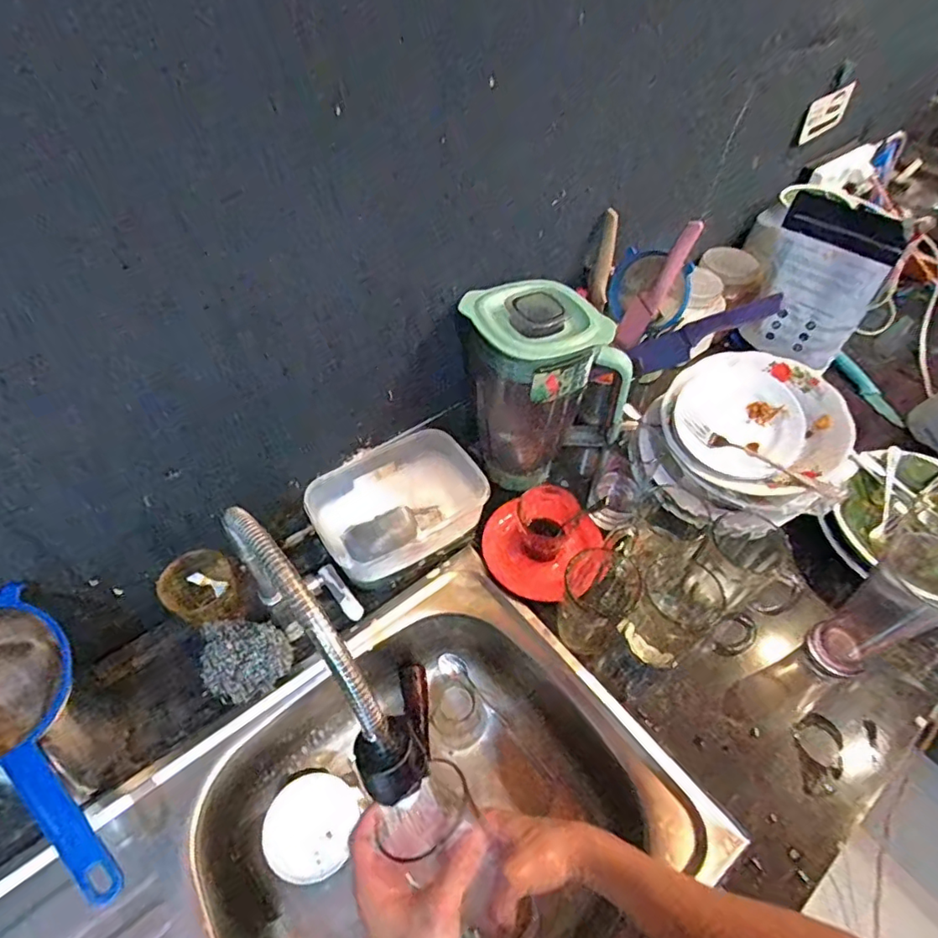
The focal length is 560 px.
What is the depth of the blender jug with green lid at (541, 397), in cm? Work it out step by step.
Opposite edges: (527, 279), (527, 489)
Physical size ≈ 25.6 cm
Size in pixels = 489 - 279 = 210 px
Distance from the camera = focal length * physical size / size in pixels = 560 * 25.6 / 210 = 68.3 cm
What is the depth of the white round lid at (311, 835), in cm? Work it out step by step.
Opposite edges: (312, 771), (311, 885)
Physical size ≈ 11.7 cm
Size in pixels = sqrt((312 - 311)^2 + (885 - 771)^2) = 114 px
Distance from the camera = focal length * physical size / size in pixels = 560 * 11.7 / 114 = 57.5 cm
